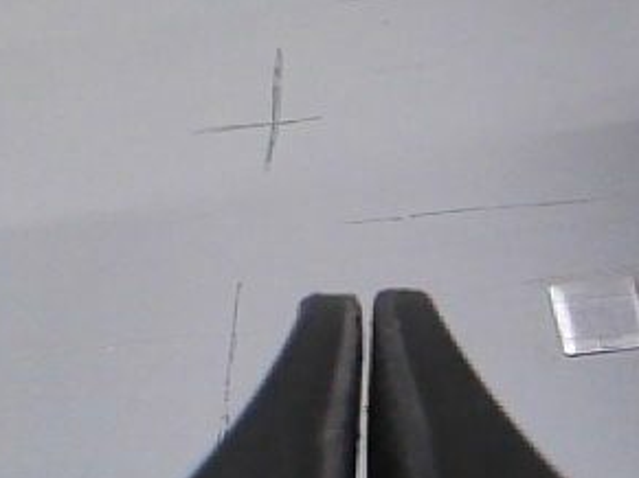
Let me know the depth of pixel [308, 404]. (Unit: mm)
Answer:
94 millimetres
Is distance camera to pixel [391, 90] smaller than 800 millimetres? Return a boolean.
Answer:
False
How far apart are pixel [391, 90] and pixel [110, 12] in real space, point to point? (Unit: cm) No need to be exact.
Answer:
73 centimetres
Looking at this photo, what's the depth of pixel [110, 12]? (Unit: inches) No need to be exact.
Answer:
89 inches
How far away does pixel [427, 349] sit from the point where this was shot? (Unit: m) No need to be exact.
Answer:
0.10 metres
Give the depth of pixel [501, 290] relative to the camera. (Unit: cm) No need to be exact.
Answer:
144 centimetres
